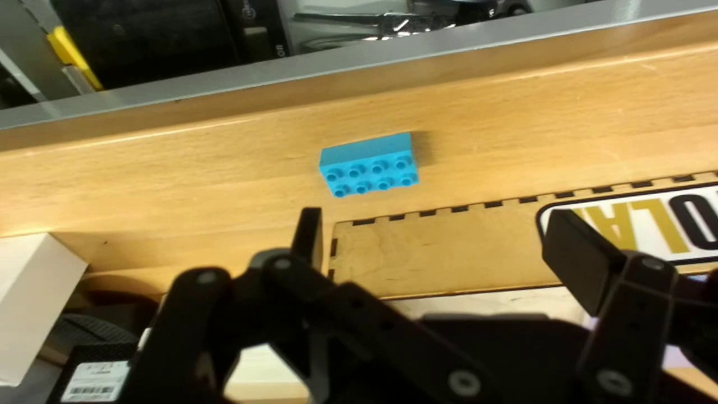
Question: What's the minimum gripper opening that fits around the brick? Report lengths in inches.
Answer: 1.5 inches

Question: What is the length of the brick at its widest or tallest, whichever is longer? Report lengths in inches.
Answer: 2.6 inches

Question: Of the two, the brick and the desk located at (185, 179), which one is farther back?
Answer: the desk

